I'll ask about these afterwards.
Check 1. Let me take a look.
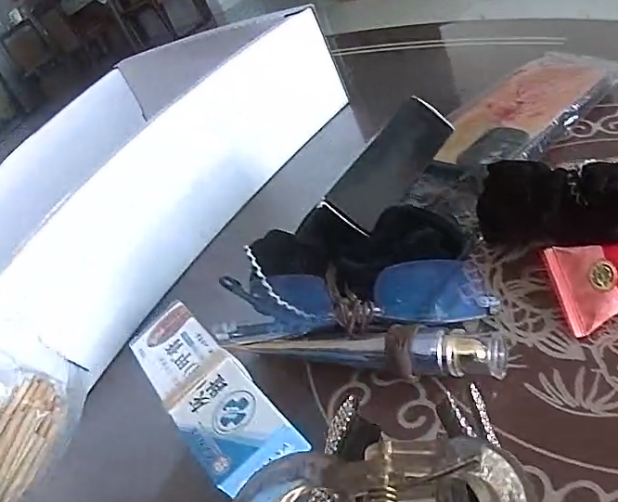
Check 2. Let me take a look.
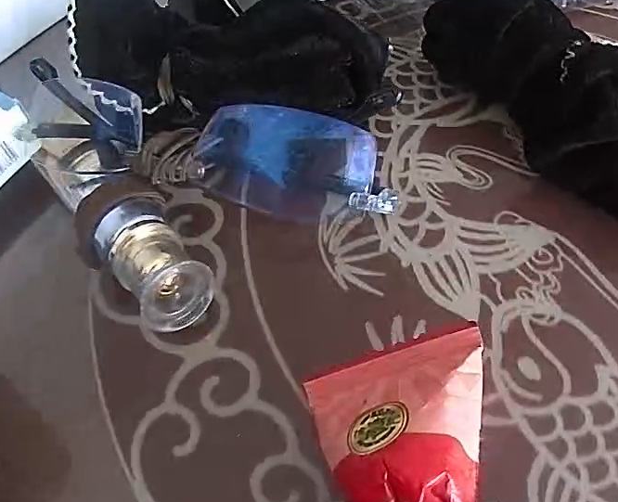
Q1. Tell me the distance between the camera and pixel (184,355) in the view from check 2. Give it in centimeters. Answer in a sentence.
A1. In camera coordinates, pixel (184,355) in the view from check 2 has a depth of 15.4 centimeters.

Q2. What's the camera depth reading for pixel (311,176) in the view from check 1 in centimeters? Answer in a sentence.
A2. The distance from the camera to pixel (311,176) in the view from check 1 is 44.0 centimeters.

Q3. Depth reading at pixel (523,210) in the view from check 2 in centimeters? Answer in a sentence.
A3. The image puts pixel (523,210) in the view from check 2 at a depth of 16.6 centimeters.

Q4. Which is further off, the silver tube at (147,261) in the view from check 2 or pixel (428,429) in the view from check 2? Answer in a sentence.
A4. For the silver tube at (147,261) in the view from check 2 versus pixel (428,429) in the view from check 2, the deeper object is the silver tube at (147,261) in the view from check 2.

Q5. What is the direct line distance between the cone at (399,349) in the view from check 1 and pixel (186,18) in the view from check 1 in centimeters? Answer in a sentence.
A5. The direct distance between the cone at (399,349) in the view from check 1 and pixel (186,18) in the view from check 1 works out to 473.8 centimeters.

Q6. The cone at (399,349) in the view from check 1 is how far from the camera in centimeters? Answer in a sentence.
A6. The depth of the cone at (399,349) in the view from check 1 is 23.6 centimeters.

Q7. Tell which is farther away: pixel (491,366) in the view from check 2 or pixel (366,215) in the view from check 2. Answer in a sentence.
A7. Between pixel (491,366) in the view from check 2 and pixel (366,215) in the view from check 2, the more distant from the lens is pixel (366,215) in the view from check 2.

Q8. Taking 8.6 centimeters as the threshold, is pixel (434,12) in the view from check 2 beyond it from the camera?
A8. yes

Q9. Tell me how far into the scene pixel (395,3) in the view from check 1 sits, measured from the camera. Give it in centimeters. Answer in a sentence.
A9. The estimated depth of pixel (395,3) in the view from check 1 from the camera is 274.0 centimeters.

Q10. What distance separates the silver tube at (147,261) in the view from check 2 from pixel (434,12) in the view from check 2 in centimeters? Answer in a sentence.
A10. Measured in 3D, the distance from the silver tube at (147,261) in the view from check 2 to pixel (434,12) in the view from check 2 is 12.6 centimeters.

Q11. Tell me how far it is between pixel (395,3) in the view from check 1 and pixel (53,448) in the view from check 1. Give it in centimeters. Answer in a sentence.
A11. Between pixel (395,3) in the view from check 1 and pixel (53,448) in the view from check 1, the distance is 294.3 centimeters.

